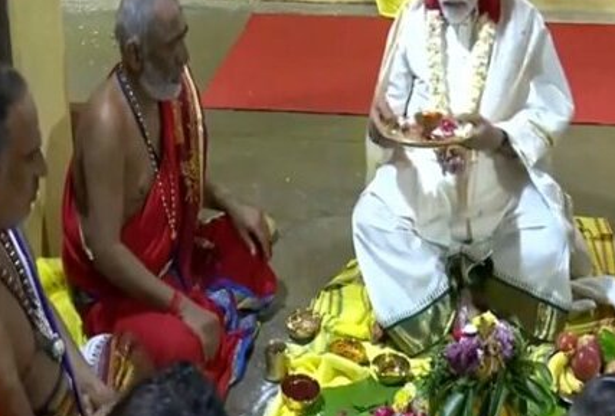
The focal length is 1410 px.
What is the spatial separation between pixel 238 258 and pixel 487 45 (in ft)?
3.03

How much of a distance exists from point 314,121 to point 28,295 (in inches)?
115

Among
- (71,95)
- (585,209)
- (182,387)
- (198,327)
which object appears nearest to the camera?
(182,387)

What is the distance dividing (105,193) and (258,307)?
0.75 metres

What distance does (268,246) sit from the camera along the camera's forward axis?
4.05 meters

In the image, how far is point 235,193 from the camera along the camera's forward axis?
16.2 ft

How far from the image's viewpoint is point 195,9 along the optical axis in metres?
7.25

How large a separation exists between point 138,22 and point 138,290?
662mm

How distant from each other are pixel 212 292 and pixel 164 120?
1.80ft

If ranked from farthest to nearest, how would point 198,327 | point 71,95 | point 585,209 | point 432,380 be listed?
point 71,95, point 585,209, point 198,327, point 432,380

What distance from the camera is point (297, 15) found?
23.3 ft

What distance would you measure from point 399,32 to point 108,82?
89 centimetres

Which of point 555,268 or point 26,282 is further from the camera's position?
point 555,268

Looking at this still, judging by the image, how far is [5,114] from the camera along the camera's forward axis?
264 cm

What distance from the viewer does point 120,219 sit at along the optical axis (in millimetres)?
3531

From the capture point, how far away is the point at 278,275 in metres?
4.34

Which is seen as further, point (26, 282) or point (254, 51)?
point (254, 51)

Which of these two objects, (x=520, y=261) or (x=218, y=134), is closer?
(x=520, y=261)

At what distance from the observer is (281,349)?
3.74 m

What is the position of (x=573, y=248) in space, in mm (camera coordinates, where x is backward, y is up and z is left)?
(-4025, -115, -762)

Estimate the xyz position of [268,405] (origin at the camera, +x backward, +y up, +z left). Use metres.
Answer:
(-3.60, -0.50, 0.10)

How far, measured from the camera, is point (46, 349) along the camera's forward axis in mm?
2832

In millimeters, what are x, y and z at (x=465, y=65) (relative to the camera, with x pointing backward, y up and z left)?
(-3875, 393, -437)
